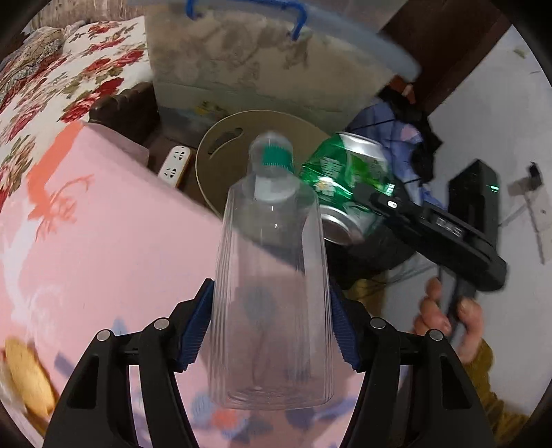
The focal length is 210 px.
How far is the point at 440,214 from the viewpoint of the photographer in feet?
0.406

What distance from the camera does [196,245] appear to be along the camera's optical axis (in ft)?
0.589

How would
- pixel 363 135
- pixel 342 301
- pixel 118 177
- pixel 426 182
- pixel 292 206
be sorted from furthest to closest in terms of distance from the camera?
pixel 426 182, pixel 363 135, pixel 118 177, pixel 292 206, pixel 342 301

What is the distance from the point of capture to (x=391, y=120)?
489 millimetres

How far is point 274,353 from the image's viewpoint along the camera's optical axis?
0.267ft

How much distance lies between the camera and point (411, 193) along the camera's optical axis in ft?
2.018

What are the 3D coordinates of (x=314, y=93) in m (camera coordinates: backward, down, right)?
(-0.266, -0.208, 0.066)

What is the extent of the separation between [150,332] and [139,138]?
0.507 metres

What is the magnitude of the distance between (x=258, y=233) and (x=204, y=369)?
12.8cm

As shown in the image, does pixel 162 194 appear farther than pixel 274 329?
Yes

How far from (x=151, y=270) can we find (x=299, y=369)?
0.145m

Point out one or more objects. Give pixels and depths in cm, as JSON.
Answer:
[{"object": "pink flowered table", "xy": [103, 248], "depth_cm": 15.5}, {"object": "lidded storage box", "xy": [262, 65], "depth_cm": 23.8}, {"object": "can", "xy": [348, 186], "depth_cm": 18.1}]

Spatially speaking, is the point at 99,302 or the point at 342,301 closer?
the point at 342,301

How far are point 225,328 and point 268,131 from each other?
0.973 feet

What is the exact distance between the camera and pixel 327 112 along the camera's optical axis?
297 millimetres

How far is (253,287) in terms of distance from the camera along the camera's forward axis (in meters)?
0.097

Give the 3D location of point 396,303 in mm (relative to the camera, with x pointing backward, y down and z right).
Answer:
(-729, 296, 520)

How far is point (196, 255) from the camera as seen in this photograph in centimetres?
17.7
